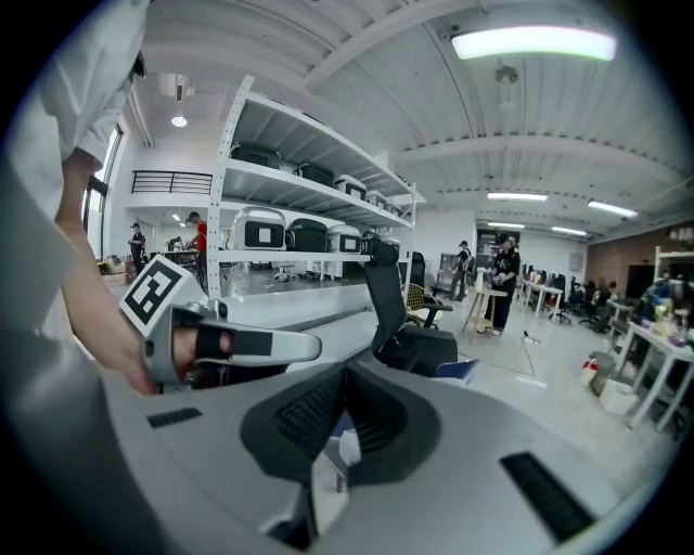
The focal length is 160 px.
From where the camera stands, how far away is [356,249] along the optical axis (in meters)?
1.40

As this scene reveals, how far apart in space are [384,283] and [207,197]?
22.374 ft

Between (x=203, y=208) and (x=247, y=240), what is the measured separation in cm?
625.3

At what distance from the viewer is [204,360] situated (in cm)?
10.3

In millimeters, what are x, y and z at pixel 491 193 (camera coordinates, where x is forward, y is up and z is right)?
(2360, 1651, 2788)

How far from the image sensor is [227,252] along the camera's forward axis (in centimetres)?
60.7

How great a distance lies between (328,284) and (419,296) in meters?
2.39

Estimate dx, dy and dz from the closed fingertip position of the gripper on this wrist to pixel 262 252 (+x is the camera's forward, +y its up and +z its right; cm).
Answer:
(61.4, 17.8, -39.4)

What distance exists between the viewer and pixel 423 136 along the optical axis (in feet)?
6.10

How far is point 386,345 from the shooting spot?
1087mm

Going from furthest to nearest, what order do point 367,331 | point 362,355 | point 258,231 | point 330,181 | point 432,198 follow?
point 432,198
point 367,331
point 362,355
point 330,181
point 258,231

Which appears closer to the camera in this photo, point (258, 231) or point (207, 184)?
point (258, 231)

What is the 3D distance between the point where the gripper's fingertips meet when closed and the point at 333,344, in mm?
1530

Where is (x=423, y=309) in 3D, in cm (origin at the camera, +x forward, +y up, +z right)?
(167.3, -33.7, 82.0)

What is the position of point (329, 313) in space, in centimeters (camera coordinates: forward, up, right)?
(110.4, -24.3, -12.8)

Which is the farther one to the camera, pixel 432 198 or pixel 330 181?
pixel 432 198

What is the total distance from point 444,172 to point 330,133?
3076 mm

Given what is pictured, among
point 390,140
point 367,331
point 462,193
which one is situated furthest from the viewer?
point 462,193

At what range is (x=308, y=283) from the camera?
389.2cm

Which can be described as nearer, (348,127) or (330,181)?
(330,181)

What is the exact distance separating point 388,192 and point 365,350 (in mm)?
1900

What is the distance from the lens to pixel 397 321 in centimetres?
112.2

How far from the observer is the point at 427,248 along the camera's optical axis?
5009 millimetres

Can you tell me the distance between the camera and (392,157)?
7.108 ft

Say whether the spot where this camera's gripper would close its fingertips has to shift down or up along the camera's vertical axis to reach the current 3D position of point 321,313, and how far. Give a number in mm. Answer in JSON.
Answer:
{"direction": "down", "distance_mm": 184}

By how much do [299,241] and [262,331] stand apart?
3.289ft

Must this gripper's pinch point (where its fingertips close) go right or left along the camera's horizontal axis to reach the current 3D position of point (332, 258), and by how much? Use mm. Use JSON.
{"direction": "left", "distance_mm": 92}
